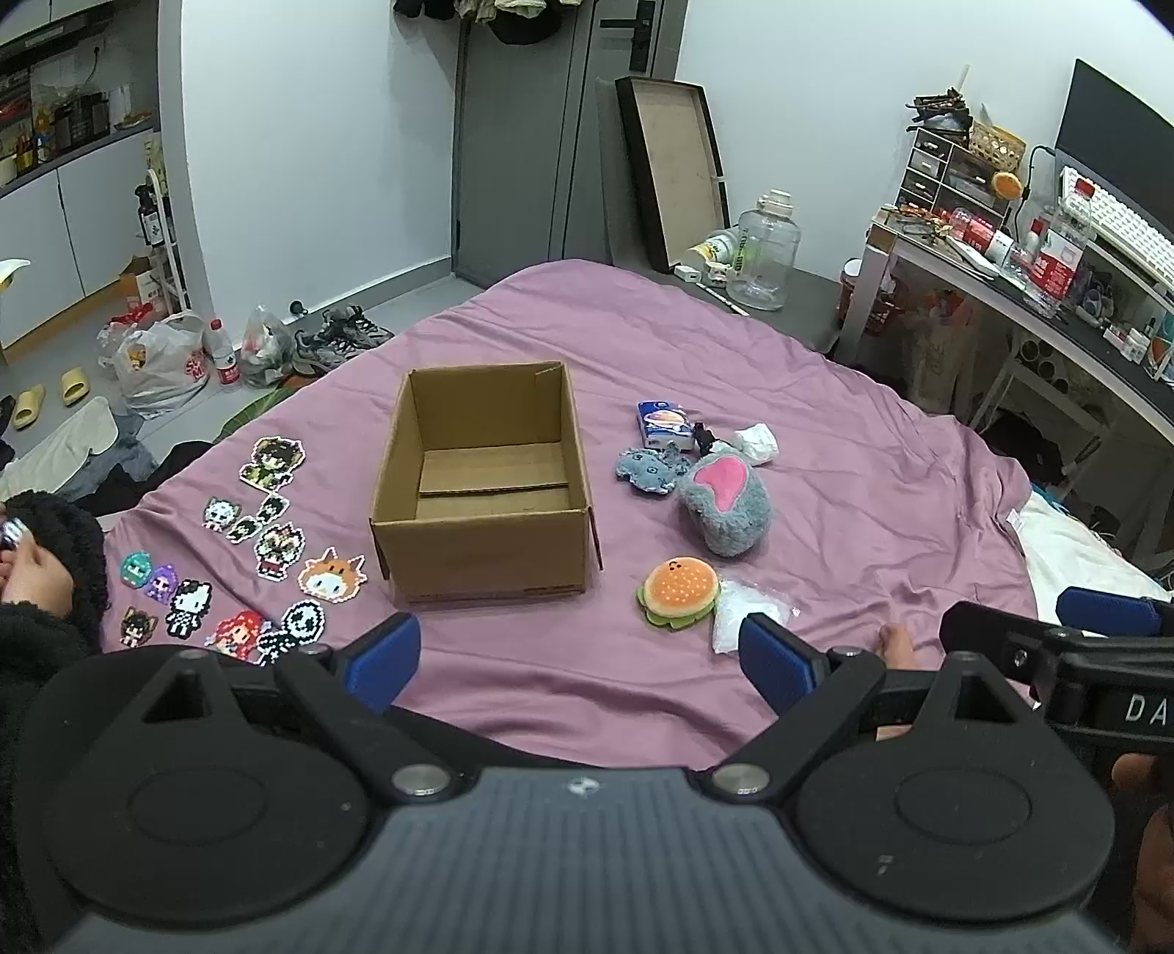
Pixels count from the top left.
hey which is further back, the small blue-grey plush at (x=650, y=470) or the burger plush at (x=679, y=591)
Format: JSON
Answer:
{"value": "small blue-grey plush"}
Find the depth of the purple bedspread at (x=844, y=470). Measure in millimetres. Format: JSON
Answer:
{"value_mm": 558}
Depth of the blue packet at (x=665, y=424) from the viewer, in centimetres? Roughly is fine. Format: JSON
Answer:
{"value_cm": 55}
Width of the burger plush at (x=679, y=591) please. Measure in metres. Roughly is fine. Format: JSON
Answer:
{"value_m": 0.06}
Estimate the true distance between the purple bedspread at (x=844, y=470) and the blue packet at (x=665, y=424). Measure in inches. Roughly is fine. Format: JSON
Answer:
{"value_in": 8}
